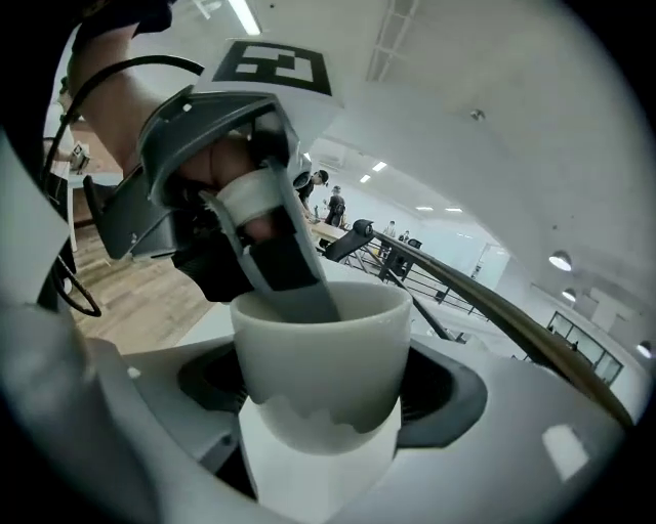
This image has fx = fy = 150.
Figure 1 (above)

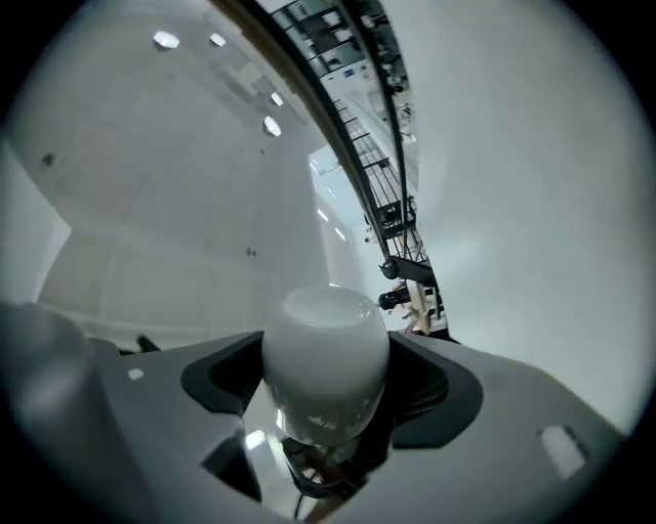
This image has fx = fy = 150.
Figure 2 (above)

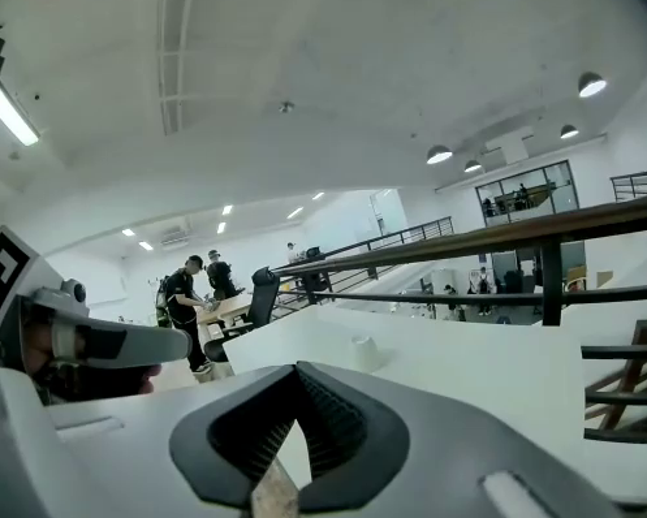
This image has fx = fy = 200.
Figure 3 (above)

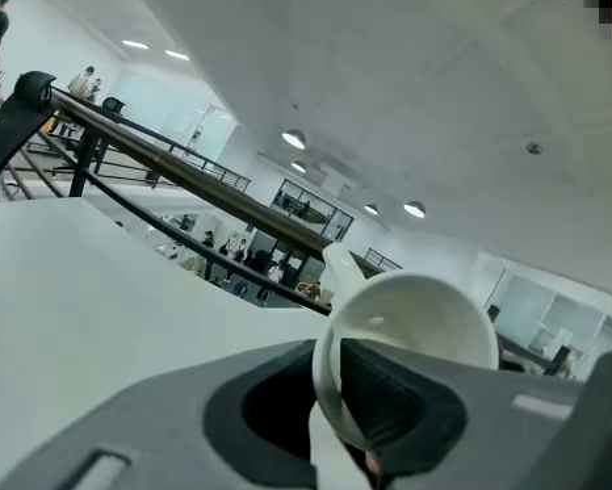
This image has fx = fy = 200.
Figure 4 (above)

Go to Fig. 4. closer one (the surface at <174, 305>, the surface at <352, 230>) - the surface at <174, 305>
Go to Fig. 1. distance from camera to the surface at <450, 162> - 202 cm
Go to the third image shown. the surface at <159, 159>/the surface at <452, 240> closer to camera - the surface at <452, 240>
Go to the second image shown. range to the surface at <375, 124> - 353 cm
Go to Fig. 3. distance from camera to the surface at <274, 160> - 306 cm
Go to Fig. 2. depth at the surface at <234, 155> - 307 cm
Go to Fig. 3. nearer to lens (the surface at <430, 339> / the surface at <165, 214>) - the surface at <430, 339>
